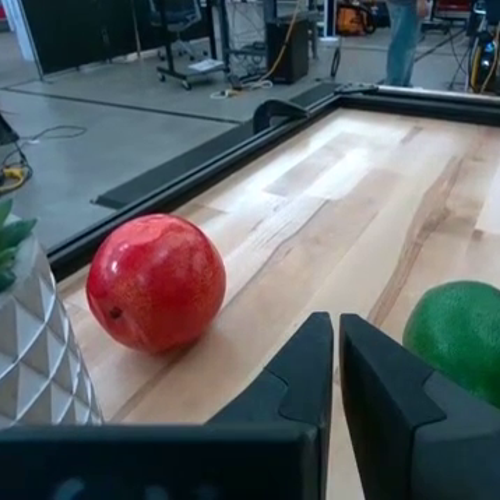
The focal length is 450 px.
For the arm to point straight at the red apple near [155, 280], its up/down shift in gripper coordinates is 4.2 centimetres down.
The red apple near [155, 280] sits 16.3 centimetres from the gripper's fingertips.
